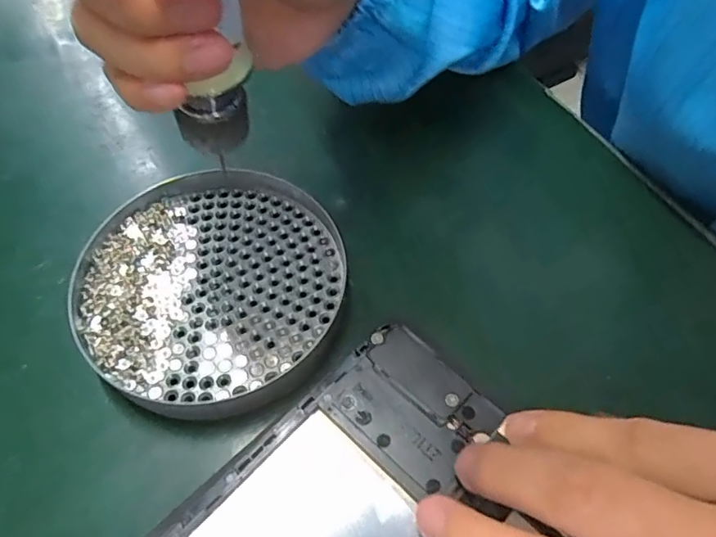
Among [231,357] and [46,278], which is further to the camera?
[46,278]

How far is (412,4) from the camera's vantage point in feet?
0.744

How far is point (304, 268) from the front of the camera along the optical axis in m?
0.249

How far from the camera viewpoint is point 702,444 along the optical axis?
0.493 feet

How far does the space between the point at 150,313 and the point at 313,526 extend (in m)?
0.112

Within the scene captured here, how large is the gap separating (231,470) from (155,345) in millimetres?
66

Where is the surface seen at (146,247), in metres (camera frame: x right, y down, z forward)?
(-0.095, -0.009, 0.253)

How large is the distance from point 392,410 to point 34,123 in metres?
0.263

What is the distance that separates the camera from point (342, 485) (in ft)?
0.610

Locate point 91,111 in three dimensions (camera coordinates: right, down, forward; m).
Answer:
(-0.154, -0.091, 0.325)

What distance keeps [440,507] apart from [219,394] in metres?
0.098

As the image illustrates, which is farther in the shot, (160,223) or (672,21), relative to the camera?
(160,223)

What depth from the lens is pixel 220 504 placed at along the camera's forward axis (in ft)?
0.597

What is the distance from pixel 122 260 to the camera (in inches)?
9.74

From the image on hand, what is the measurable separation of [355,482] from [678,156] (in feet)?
0.668

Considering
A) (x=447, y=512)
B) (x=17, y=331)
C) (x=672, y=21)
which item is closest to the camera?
(x=447, y=512)

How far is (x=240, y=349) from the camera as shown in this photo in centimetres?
22.8

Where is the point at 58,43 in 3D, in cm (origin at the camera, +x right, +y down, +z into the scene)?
(-18.4, -13.8, 34.4)

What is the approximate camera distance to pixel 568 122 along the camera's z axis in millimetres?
322

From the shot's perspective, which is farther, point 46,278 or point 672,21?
point 46,278

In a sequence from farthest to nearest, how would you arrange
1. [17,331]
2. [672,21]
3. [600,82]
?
[600,82] → [17,331] → [672,21]

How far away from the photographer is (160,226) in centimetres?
25.9

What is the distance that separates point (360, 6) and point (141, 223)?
0.443 feet
